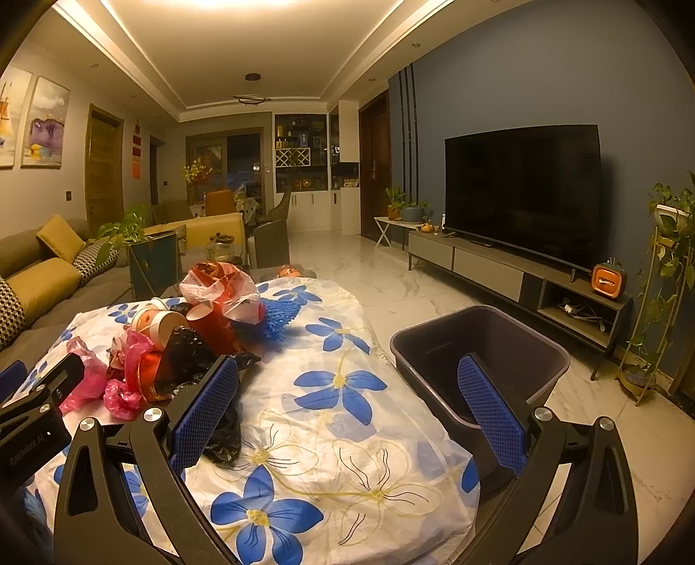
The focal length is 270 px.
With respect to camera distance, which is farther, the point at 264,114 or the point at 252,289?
the point at 264,114

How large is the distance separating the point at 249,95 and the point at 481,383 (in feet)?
13.508

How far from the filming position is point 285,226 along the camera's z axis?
2.327 meters

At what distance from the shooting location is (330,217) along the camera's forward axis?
515.2cm

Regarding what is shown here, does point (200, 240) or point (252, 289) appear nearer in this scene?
point (252, 289)

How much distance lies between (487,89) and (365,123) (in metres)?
2.816

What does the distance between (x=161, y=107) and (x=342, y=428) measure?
480.7 cm

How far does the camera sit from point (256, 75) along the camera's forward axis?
2886 millimetres

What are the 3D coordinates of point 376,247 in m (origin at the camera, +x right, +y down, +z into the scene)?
(0.393, -0.515, 3.564)

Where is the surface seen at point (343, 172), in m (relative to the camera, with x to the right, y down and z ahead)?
(-0.057, -2.079, 4.623)

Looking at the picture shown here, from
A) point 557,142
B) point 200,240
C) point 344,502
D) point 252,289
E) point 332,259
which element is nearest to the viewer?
point 344,502

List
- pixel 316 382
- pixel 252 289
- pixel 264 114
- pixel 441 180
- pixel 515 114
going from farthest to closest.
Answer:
pixel 264 114
pixel 441 180
pixel 515 114
pixel 252 289
pixel 316 382

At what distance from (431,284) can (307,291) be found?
5.986 ft

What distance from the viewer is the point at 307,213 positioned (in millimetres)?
5078

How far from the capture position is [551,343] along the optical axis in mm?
333

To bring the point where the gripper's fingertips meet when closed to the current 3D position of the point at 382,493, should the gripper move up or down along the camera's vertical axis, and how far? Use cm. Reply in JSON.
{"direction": "down", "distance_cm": 14.7}

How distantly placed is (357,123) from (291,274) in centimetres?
427.4

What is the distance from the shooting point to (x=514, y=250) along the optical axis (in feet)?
5.521

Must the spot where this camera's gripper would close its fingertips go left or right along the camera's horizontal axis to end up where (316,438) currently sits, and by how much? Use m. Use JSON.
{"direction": "left", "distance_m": 0.031}

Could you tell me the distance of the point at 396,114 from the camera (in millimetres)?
2982

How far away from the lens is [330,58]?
261.8 centimetres

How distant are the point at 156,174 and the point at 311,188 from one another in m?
3.224

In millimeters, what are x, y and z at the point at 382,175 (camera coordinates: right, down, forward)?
(526, -1653, 3784)

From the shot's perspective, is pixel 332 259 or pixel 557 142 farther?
pixel 332 259

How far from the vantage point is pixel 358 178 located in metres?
4.586

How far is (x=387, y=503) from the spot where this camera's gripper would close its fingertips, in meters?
0.165

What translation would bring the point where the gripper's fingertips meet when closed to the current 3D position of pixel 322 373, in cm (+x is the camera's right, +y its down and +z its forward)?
(-3.0, 7.0, 18.6)
